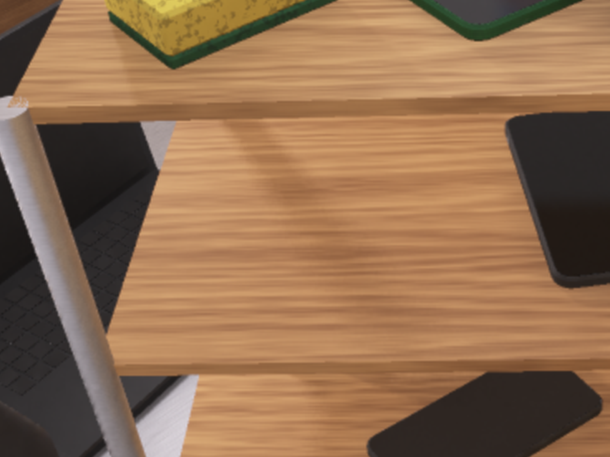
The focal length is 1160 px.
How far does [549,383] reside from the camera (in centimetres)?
74.9

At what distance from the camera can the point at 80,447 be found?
97.2 cm

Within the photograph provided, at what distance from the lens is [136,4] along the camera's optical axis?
1.678 feet

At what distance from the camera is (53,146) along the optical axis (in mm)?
1157

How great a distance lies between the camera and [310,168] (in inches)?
28.02

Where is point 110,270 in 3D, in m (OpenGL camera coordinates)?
(-0.185, -0.041, -1.139)

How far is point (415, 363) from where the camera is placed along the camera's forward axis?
0.579 metres

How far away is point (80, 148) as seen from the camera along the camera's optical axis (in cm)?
118.1

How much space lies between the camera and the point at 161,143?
131.8 centimetres

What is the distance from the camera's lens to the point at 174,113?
19.55 inches

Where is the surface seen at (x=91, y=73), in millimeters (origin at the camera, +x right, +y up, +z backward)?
(-91, 67, -519)
